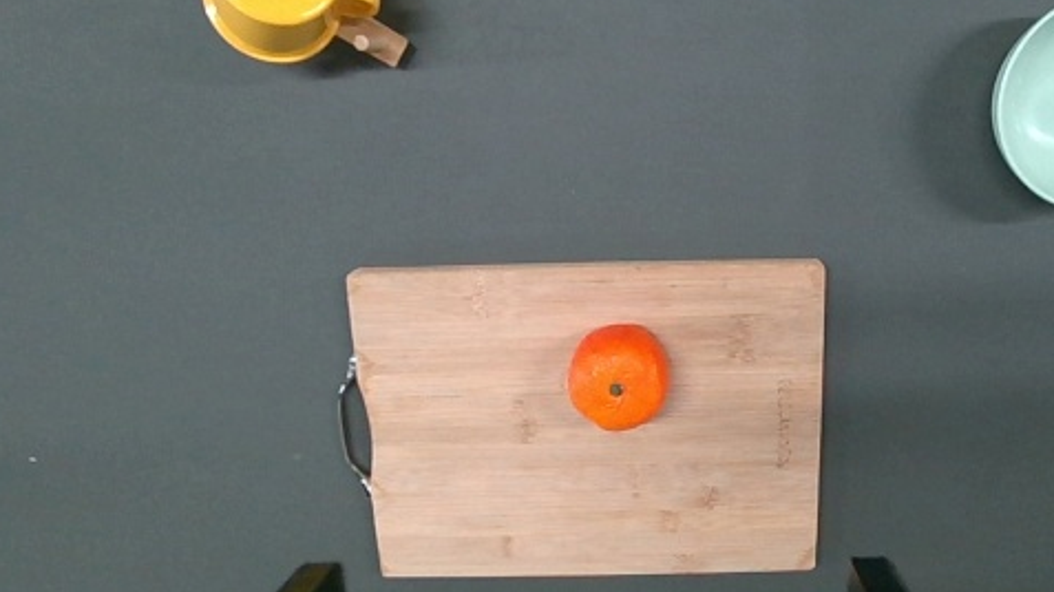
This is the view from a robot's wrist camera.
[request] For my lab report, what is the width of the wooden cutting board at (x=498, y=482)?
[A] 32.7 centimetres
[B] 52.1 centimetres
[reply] A
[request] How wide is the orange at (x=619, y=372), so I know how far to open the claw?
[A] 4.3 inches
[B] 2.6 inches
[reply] B
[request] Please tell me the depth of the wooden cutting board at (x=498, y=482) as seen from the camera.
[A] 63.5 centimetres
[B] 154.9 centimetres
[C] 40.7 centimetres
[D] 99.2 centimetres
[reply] A
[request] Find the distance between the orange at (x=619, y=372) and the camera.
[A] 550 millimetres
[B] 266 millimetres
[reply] A
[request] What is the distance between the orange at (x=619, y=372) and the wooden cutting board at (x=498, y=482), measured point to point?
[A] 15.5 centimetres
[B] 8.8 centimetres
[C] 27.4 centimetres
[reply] A
